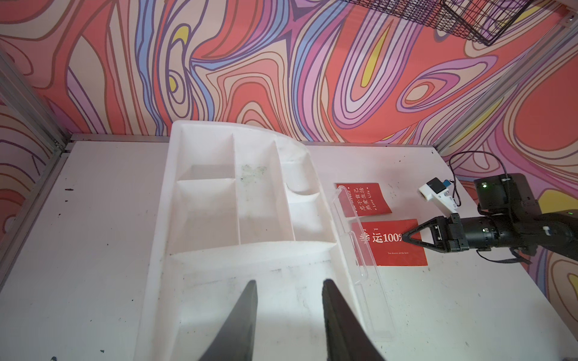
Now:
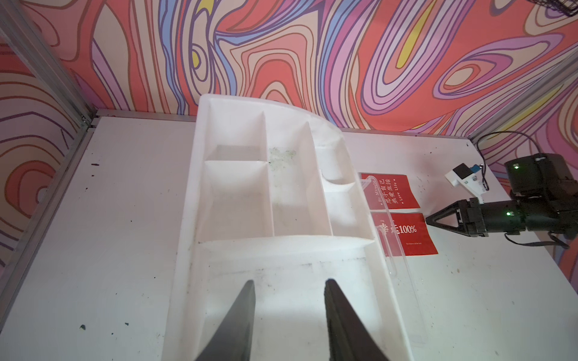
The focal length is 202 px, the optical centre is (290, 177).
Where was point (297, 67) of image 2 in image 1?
[271, 88]
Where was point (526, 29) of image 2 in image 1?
[467, 53]
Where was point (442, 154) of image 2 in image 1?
[410, 162]
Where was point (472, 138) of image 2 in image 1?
[437, 146]
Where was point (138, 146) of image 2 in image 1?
[115, 169]
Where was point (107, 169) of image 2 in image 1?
[81, 194]
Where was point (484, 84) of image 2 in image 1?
[439, 98]
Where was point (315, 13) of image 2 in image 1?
[284, 41]
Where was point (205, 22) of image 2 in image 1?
[181, 50]
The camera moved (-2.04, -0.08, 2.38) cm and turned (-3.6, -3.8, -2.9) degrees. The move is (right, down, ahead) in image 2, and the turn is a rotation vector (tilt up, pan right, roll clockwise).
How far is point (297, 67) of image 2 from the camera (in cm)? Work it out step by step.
Match in image 1: (271, 88)
Lens distortion: small, but non-square pixels can throw off triangulation
Estimated depth ≈ 47.8 cm
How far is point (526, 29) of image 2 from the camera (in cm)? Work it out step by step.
Match in image 1: (467, 53)
Lens distortion: small, but non-square pixels can throw off triangulation
Estimated depth ≈ 46.6 cm
